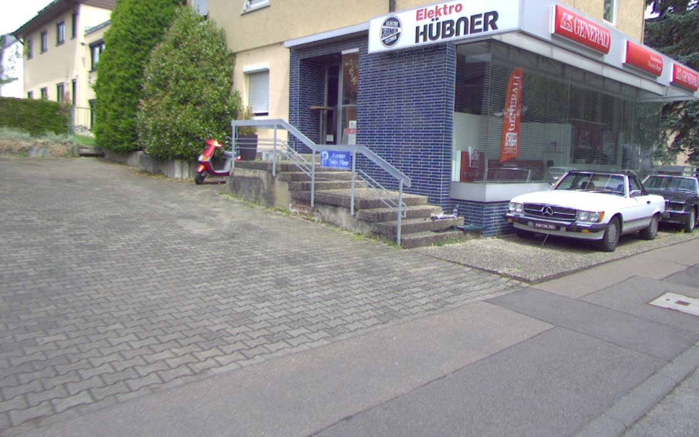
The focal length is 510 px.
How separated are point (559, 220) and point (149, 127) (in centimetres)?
1064

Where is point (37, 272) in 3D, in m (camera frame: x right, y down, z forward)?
(-3.15, 0.52, 5.31)

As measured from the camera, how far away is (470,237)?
8820 mm

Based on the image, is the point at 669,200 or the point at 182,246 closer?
the point at 182,246

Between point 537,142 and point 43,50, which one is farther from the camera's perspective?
point 43,50

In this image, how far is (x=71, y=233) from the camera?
708 cm

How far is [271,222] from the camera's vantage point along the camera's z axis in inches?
349

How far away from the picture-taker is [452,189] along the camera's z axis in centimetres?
967

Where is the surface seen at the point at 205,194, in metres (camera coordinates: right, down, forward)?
(-3.15, -0.51, 11.31)

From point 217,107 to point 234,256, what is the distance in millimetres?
8094

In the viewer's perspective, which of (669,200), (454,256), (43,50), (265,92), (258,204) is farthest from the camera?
(43,50)

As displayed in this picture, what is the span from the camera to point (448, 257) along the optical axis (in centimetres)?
731

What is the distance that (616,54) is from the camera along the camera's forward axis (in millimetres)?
10151

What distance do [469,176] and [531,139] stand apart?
2879 millimetres

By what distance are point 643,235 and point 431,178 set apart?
3931mm

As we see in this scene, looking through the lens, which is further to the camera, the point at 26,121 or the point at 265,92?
the point at 26,121

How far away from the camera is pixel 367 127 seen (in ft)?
35.6

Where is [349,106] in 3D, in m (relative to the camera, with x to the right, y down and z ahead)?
(0.01, -2.46, 11.53)

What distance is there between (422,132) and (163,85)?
796cm

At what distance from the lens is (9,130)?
15783 millimetres

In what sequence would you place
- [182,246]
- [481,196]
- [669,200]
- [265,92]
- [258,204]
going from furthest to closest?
[265,92] → [669,200] → [258,204] → [481,196] → [182,246]

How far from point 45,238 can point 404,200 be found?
4.89m

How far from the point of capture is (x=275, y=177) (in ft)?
33.8
